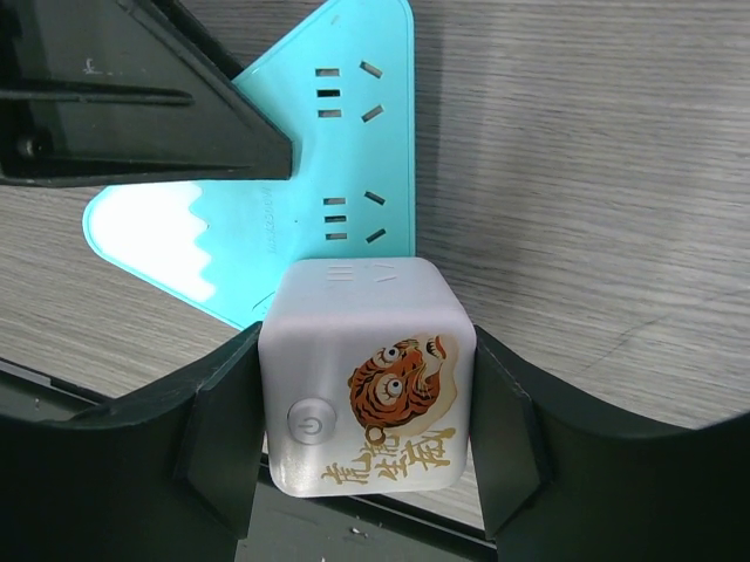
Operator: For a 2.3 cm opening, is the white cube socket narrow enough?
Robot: No.
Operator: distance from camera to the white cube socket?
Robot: 11.3 cm.
